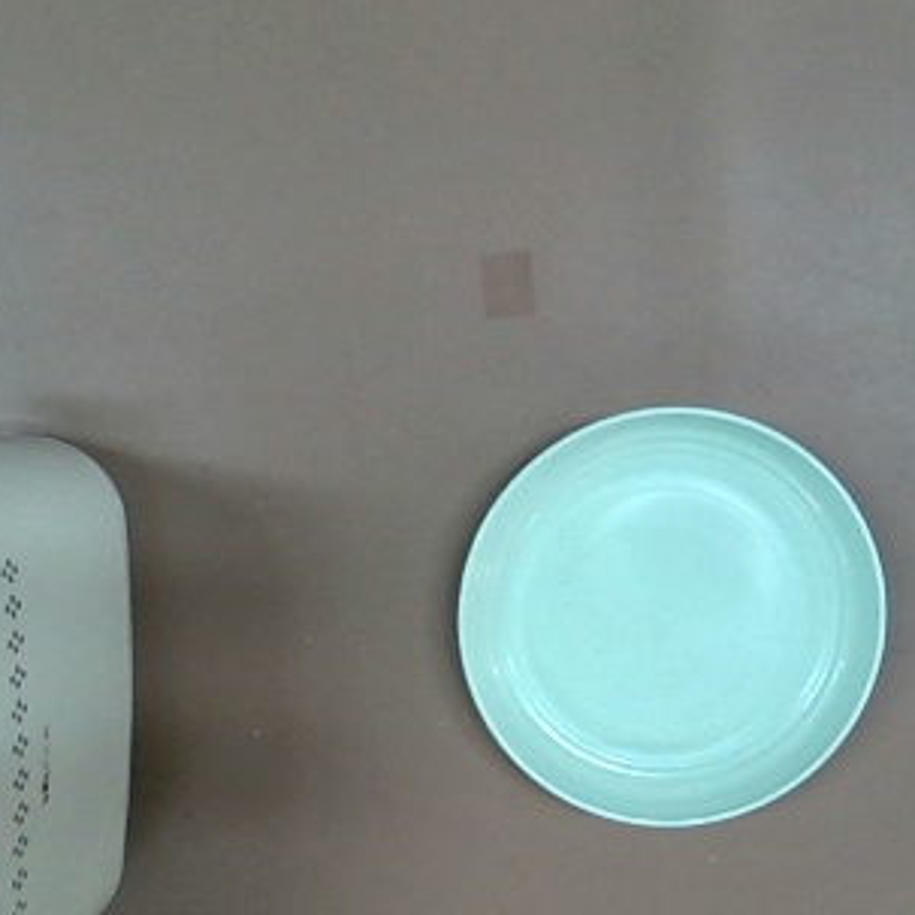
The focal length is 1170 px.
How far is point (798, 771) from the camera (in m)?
0.562
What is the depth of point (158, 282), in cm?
55.6
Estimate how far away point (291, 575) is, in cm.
57.4
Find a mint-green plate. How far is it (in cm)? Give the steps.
Position in the image: (674, 578)
Opposite edges: (460, 617), (883, 617)
Span in pixels = 883 - 460 = 423 px
Real span ≈ 19.9 cm
Depth = focal length · real span / span in pixels = 1170 · 19.9 / 423 = 55.0 cm
